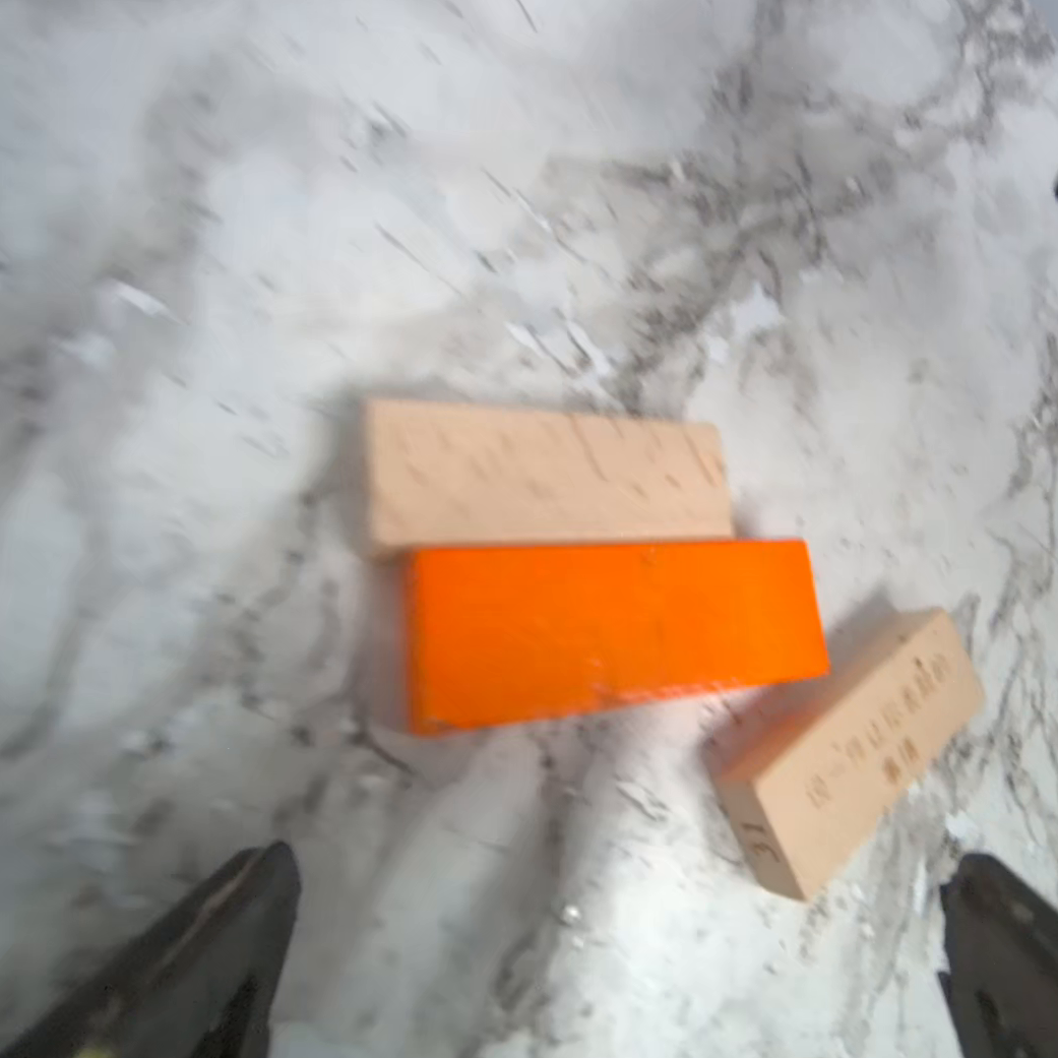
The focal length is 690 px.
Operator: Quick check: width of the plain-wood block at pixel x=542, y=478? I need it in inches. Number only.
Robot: 1.0
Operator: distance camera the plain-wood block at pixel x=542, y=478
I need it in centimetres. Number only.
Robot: 13.5
